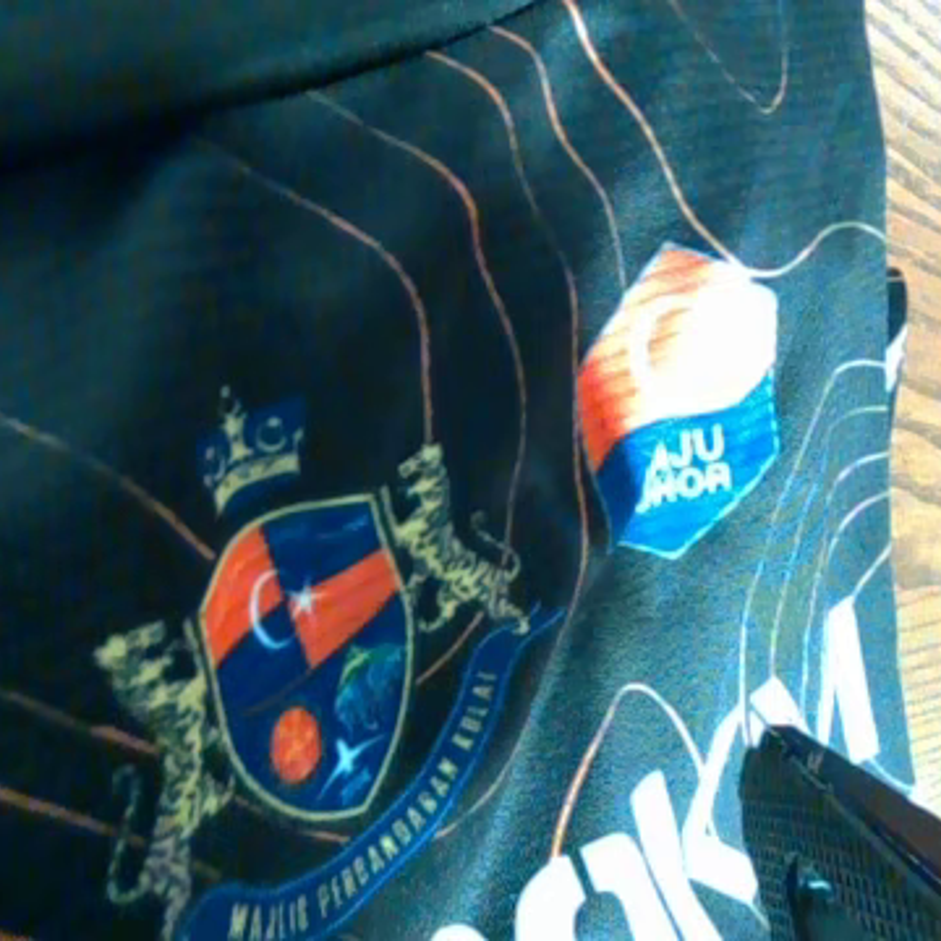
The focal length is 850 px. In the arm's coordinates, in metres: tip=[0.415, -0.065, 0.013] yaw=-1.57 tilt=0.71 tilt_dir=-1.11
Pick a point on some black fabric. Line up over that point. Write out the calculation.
Black fabric: at (84, 236)
Going straight down, the gripper lands at: (375, 725)
Offset right in the image ≈ -0.030 m
Offset up in the image ≈ 0.058 m
Image right, in the arm's axes = (cos(yaw), sin(yaw)) = (cos(-1.57), sin(-1.57)) = (0.001, -1.000)
Image up, in the arm's axes = (-sin(yaw), cos(yaw)) = (1.000, 0.001)
Move = offset right * image right + offset up * image up = -0.030 * (0.001, -1.000) + 0.058 * (1.000, 0.001) = (0.058, 0.030) m
New position = tip + move = (0.415, -0.065) + (0.058, 0.030) = (0.473, -0.035) m
Length of the move = sqrt(0.058^2 + 0.030^2) = 0.065 m
Lined up already (within 0.02 m)? 0.065 >= 0.02, so no
